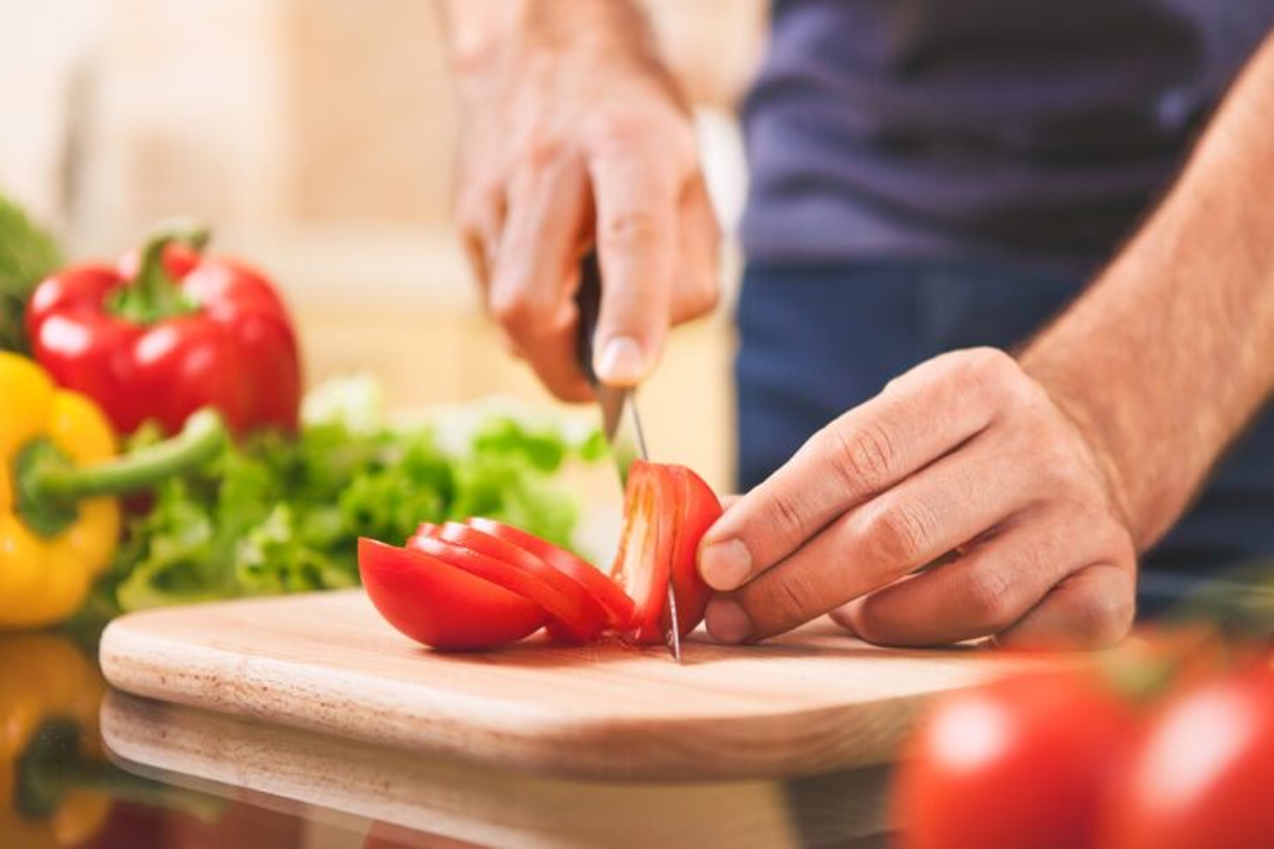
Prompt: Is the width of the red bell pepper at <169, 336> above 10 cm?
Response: No.

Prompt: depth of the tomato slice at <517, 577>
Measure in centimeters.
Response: Around 78.7 cm.

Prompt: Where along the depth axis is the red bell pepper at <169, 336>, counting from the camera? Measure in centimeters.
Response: Around 103.3 cm.

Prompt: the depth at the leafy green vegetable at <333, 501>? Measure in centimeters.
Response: Around 101.2 cm.

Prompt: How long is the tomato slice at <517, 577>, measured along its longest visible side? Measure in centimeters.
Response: Around 6.0 cm.

